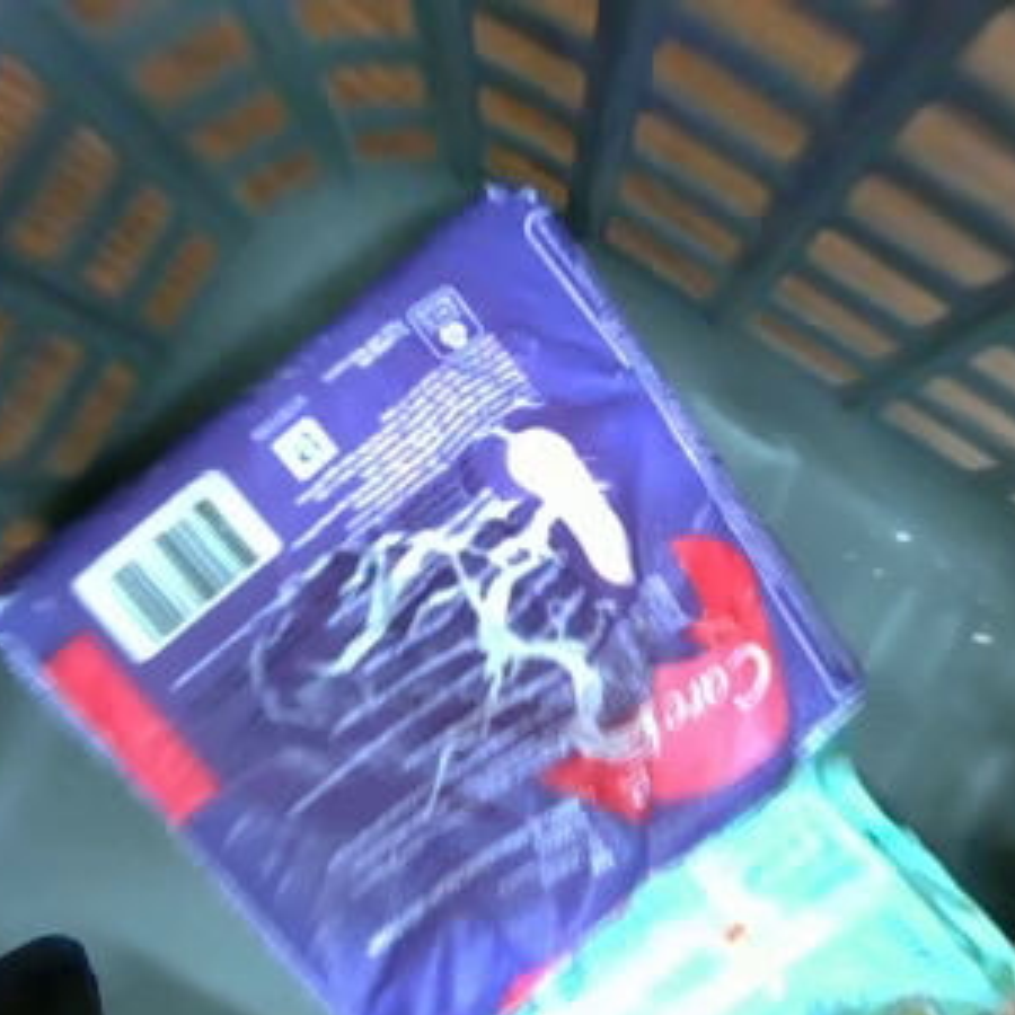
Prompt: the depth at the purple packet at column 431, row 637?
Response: approximately 7.6 in

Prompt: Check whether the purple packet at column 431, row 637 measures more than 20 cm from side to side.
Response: no

